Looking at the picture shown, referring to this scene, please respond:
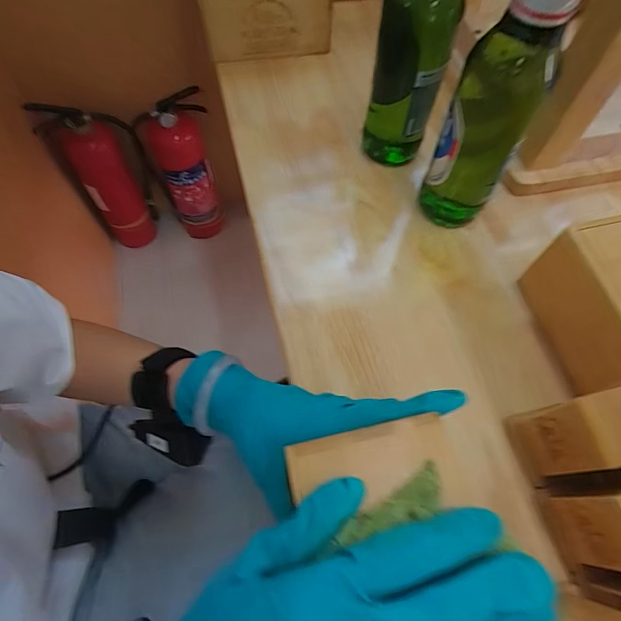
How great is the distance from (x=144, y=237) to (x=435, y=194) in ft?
3.46

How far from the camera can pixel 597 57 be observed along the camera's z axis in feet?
1.04

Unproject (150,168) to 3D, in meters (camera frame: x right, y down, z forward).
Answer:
(-0.414, -0.369, 1.035)

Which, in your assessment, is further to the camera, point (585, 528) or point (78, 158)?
point (78, 158)

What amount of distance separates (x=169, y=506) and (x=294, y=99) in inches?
19.34

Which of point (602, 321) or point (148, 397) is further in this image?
point (148, 397)

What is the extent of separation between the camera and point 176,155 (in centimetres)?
98.4

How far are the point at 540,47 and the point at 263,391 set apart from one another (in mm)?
307

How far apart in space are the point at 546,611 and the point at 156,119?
1.05 meters

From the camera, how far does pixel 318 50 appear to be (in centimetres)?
53.7

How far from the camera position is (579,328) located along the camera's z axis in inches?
12.28

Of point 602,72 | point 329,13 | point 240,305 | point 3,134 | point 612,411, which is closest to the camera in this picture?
point 612,411

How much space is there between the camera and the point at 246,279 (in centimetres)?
134.2

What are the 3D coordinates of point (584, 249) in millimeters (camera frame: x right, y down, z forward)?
(207, -46, 301)

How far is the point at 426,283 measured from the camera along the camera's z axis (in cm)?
38.8

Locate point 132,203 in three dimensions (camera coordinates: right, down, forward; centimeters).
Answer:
(-48.5, -29.1, 108.9)

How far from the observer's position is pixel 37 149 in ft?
3.00

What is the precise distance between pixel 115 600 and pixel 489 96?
52.8 centimetres

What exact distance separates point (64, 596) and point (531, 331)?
19.03 inches

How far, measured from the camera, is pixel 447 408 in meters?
0.23

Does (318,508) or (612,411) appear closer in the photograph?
(318,508)

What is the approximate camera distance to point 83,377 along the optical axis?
36.3cm

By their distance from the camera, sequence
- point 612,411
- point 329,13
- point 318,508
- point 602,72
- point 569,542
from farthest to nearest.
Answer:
point 329,13, point 602,72, point 569,542, point 612,411, point 318,508
